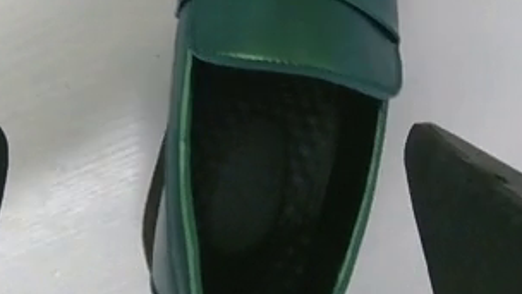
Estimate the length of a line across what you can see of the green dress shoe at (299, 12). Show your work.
Real size: about 8.2 cm
Opposite edges: (180, 0), (397, 22)
Size in pixels = sqrt((397 - 180)^2 + (22 - 0)^2) = 218 px
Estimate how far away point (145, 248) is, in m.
0.317
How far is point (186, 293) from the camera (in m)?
0.227
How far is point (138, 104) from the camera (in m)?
0.310
